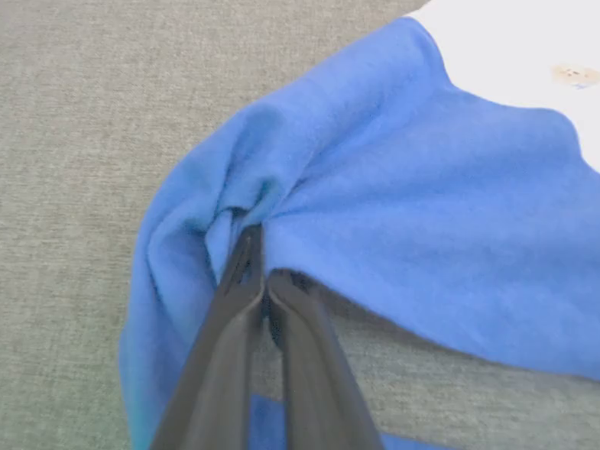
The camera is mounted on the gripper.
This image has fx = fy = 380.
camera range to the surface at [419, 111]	159 mm
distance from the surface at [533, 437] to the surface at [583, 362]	29 mm
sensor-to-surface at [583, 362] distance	125 mm
